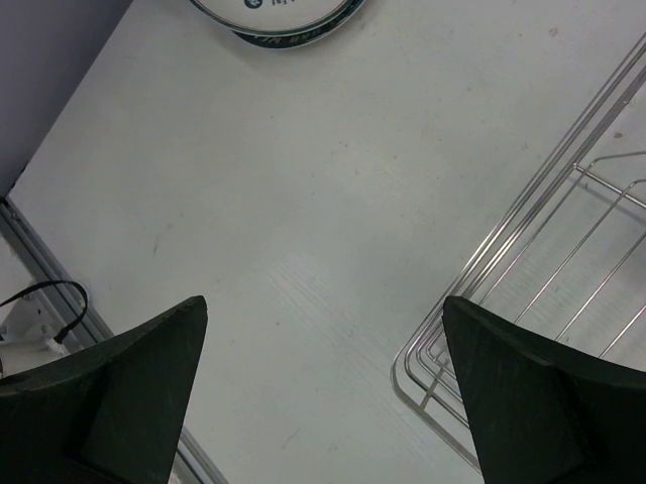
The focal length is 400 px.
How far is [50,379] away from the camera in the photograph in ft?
0.244

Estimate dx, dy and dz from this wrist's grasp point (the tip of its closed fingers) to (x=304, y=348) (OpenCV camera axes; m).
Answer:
(-0.021, 0.079, 0.244)

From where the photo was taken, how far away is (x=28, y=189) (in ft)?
1.813

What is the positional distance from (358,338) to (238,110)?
0.280m

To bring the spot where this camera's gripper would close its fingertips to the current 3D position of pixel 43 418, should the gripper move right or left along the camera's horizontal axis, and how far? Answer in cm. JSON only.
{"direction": "left", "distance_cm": 4.4}

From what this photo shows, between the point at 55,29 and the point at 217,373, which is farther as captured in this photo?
the point at 55,29

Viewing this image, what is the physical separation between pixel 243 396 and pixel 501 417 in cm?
35.5

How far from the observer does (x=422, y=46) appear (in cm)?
38.1

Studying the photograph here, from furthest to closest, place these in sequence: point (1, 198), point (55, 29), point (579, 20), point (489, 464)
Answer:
point (1, 198), point (55, 29), point (579, 20), point (489, 464)

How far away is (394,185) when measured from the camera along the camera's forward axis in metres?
0.378

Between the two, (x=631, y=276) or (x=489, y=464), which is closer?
(x=489, y=464)

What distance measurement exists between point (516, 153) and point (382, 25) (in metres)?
0.186

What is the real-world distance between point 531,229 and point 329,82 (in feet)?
0.798

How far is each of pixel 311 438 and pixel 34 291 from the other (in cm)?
40.8

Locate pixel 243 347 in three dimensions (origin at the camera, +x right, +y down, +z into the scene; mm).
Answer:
(-88, 108, 416)

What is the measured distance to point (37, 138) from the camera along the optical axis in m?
0.579

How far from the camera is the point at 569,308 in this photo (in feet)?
1.050

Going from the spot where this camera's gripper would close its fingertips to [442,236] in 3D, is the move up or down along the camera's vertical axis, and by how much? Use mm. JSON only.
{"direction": "up", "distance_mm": 31}

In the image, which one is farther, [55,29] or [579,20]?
[55,29]

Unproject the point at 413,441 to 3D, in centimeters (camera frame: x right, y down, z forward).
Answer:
(7.6, 17.5, 35.2)

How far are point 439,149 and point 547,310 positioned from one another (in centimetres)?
16.7

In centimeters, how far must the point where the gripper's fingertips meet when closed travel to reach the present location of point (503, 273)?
24.4

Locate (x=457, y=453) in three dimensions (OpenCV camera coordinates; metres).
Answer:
(0.112, 0.180, 0.339)

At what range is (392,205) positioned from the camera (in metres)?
0.377

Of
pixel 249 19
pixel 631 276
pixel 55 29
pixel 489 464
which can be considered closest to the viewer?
pixel 489 464

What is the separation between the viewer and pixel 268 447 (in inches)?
15.61

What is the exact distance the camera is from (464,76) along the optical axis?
365 mm
